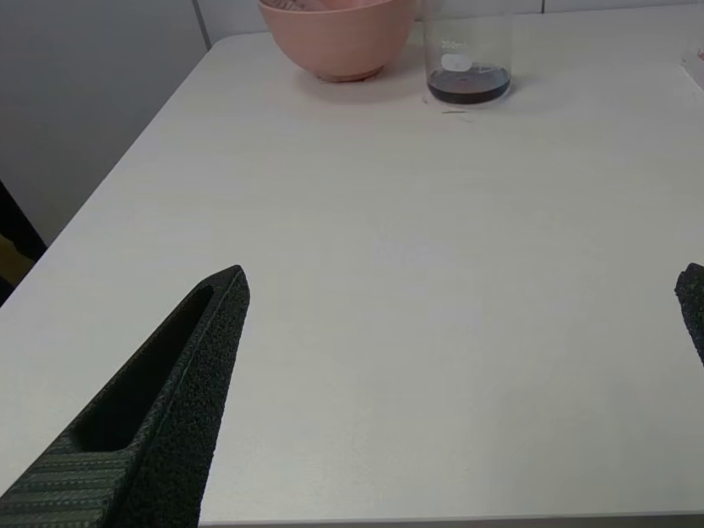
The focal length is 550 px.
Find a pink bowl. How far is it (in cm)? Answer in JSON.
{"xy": [344, 41], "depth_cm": 46.6}
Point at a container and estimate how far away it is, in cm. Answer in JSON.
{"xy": [475, 52], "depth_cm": 44.6}
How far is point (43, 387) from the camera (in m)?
0.279
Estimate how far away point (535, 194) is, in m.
0.365
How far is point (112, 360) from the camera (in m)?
0.288
